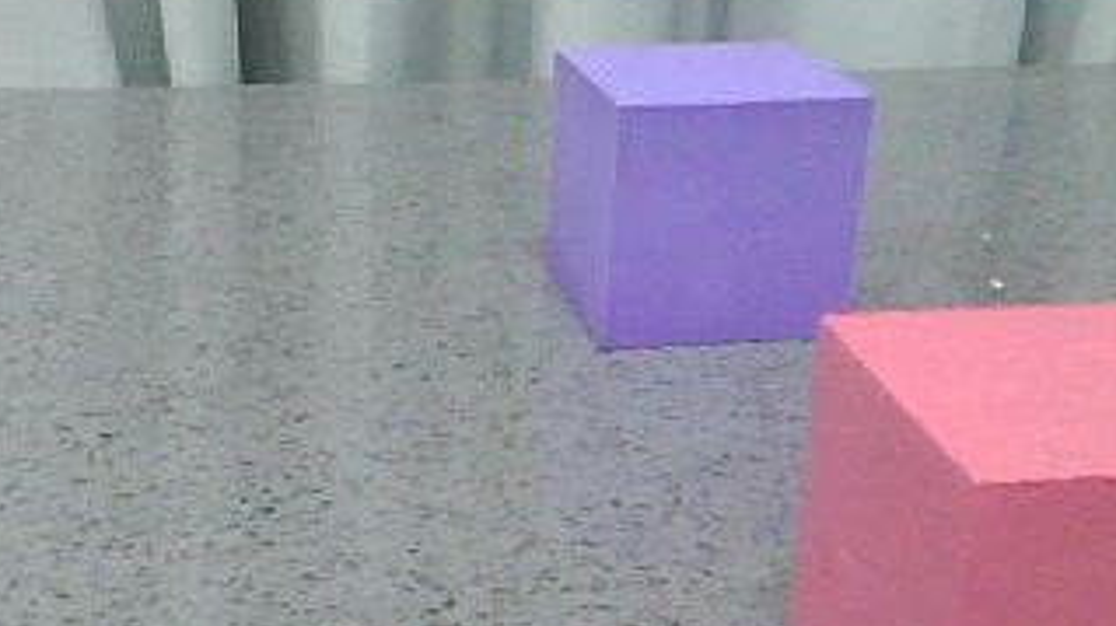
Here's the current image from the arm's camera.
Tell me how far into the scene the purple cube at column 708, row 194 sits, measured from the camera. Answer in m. ~0.395 m
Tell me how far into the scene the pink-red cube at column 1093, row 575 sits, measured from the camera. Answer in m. ~0.224 m
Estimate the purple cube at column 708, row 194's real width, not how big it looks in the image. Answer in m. ~0.079 m
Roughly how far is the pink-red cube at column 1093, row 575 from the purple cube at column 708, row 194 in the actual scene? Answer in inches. ~7.2 in
